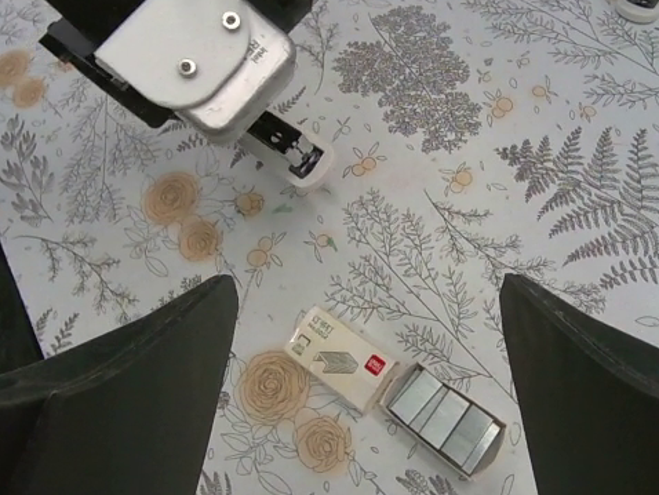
Query: Should you shift left or right to be lined up with the silver staples near (441, 419)?
[A] right [B] left
Result: [A] right
Query: What forward distance along the gripper's pointing direction separates the fingertips from the silver staples near (441, 419)?
Result: 0.5 inches
